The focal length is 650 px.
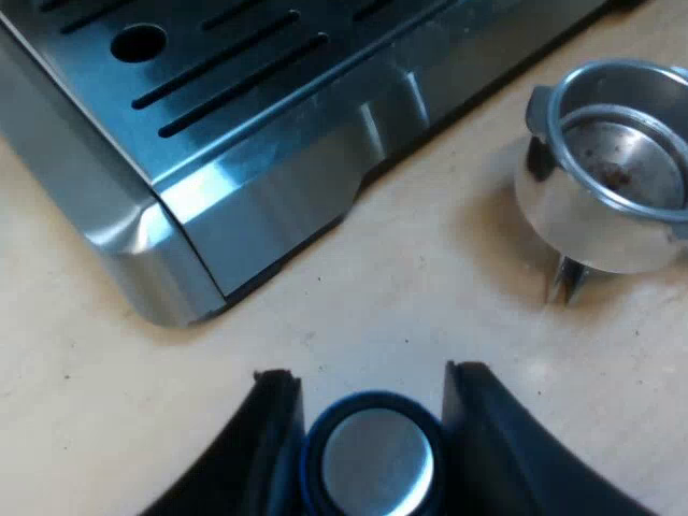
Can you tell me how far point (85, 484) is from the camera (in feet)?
0.67

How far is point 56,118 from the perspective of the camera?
0.21 m

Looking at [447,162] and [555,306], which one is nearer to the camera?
[555,306]

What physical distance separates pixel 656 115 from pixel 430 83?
0.07 m

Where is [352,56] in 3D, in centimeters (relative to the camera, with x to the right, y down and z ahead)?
(0.0, -7.3, 21.9)

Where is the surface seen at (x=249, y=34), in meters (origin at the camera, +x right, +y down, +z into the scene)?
(-0.035, -0.082, 0.225)

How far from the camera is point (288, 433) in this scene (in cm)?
10.4

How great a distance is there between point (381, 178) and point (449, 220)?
3.3 cm

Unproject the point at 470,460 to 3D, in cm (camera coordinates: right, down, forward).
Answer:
(1.8, 2.9, 10.1)

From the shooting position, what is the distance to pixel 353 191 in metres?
0.23

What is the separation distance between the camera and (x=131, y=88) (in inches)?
8.36

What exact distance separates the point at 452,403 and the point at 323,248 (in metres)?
0.14

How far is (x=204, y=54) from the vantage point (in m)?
0.22

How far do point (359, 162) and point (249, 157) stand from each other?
0.04 meters

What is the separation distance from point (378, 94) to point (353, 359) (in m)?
0.09

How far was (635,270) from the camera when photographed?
20.0 centimetres

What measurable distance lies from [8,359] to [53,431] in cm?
3.3

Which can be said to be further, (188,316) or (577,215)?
(188,316)

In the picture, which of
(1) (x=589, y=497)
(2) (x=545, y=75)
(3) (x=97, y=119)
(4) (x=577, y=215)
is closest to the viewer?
(1) (x=589, y=497)

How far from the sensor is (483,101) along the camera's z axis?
0.928ft

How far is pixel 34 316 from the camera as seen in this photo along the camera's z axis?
234mm

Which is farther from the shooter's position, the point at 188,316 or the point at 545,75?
the point at 545,75

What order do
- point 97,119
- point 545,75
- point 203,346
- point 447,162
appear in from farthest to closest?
point 545,75
point 447,162
point 203,346
point 97,119
